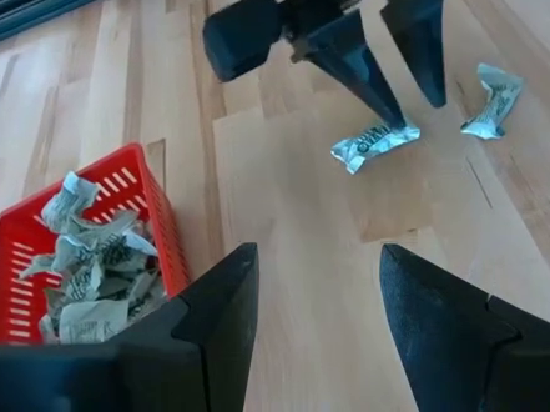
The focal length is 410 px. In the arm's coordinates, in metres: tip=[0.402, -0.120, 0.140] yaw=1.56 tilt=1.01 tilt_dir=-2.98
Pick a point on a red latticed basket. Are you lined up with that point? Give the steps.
Red latticed basket: pixel (129, 189)
Spot straight below the gripper: (367, 371)
Offset right in the image: about -0.146 m
Offset up in the image: about 0.118 m
Image right, in the arm's axes = (cos(yaw), sin(yaw)) = (cos(1.56), sin(1.56)) = (0.011, 1.000)
Image up, in the arm's axes = (-sin(yaw), cos(yaw)) = (-1.000, 0.011)
Move = offset right * image right + offset up * image up = -0.146 * (0.011, 1.000) + 0.118 * (-1.000, 0.011) = (-0.120, -0.145) m
Target = tip + move = (0.402, -0.120) + (-0.120, -0.145) = (0.282, -0.265) m
Distance to move = sqrt((-0.120)^2 + (-0.145)^2) = 0.188 m
Lined up (within 0.02 m)? 0.188 >= 0.02, so no
